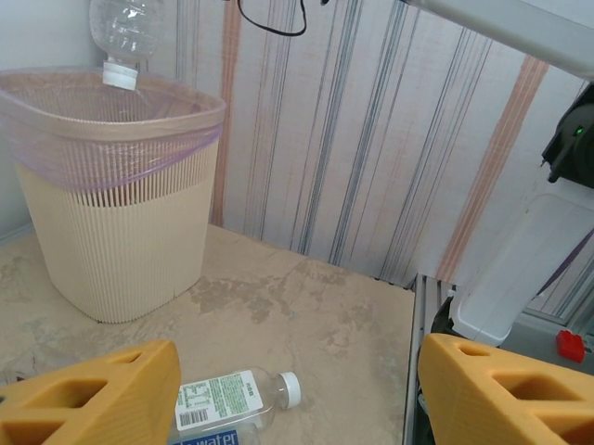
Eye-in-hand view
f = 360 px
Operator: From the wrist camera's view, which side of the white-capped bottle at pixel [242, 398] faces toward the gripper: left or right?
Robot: Right.
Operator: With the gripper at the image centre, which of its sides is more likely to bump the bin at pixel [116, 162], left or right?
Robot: Left.
